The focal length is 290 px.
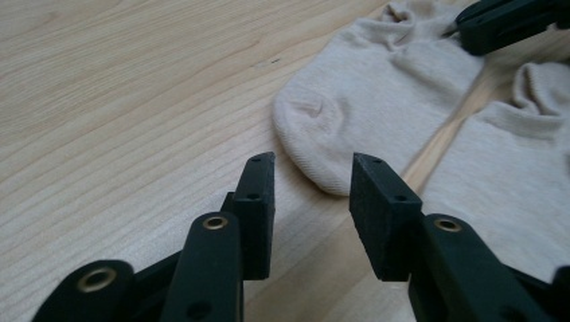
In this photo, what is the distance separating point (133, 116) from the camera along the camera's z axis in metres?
0.15

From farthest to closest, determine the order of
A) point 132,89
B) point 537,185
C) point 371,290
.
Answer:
point 132,89 > point 537,185 > point 371,290

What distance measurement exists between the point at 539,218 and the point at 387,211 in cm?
10.2

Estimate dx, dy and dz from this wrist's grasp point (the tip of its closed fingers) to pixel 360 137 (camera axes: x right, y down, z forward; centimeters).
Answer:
(2.6, -1.9, 2.5)

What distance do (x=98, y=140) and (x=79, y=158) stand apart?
0.01 metres

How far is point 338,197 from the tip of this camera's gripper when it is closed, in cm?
2.1

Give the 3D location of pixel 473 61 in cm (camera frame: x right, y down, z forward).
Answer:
(11.6, -6.2, 17.8)

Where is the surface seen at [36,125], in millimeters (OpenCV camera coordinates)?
(-119, -17, 139)

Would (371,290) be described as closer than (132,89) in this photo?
Yes

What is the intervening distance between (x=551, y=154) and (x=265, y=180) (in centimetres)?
14.8

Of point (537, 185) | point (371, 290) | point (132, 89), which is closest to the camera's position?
point (371, 290)

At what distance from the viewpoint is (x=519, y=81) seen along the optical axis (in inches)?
6.24

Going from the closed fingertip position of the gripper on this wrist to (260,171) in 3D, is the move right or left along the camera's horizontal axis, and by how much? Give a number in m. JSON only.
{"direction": "left", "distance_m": 0.017}

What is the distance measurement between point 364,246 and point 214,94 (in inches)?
4.40

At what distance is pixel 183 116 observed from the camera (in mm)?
148

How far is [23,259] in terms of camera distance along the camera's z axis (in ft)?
0.35

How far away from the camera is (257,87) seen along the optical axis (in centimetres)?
16.2

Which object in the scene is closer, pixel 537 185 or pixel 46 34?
pixel 537 185

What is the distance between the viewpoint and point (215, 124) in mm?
147

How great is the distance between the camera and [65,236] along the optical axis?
11.2 cm

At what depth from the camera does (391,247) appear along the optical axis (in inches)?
2.93

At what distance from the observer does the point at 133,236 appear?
11.4 centimetres

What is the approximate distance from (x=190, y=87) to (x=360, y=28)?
11.5 centimetres

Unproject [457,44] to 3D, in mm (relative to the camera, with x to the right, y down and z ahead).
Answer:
(109, -74, 183)

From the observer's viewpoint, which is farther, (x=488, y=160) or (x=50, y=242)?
(x=488, y=160)

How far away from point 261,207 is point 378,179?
34mm

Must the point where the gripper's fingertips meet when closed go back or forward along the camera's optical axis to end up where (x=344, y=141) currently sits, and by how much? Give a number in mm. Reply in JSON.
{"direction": "forward", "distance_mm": 19}
